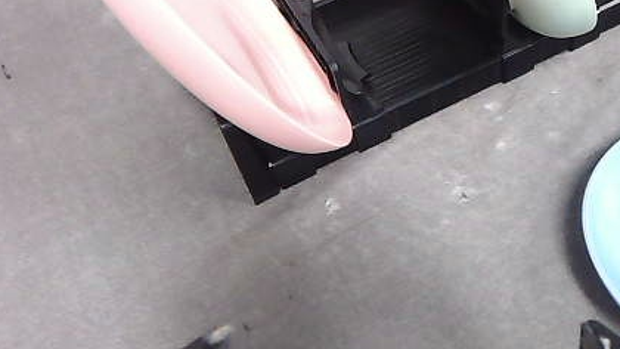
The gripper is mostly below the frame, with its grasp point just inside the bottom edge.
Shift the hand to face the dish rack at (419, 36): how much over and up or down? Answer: 0.8 centimetres right, 0.5 centimetres up
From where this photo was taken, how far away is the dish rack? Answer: ~45.7 centimetres
